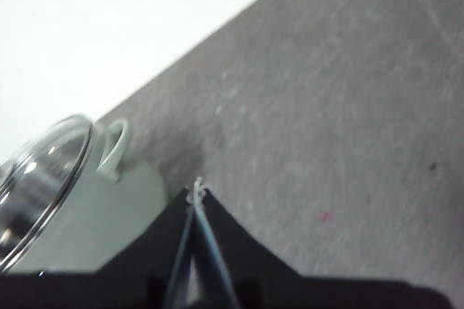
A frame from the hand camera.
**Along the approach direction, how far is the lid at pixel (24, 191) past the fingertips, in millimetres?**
302 millimetres

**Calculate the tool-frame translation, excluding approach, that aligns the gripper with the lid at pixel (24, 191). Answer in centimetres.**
20.3 centimetres left and 18.3 centimetres down

